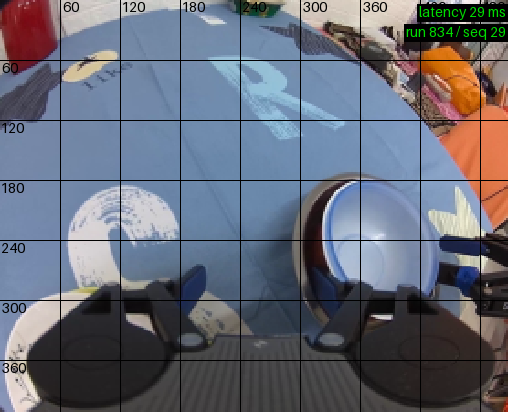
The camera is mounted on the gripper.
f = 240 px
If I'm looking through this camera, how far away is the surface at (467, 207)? 28.4 centimetres
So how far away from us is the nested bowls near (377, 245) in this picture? 17.5 centimetres
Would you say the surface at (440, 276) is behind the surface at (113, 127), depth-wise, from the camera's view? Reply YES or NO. NO
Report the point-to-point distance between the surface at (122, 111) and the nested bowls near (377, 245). 29.7 centimetres
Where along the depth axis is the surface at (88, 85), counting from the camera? 25.3 centimetres
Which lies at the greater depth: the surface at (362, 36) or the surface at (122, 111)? The surface at (362, 36)
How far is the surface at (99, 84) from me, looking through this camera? 25.6 centimetres
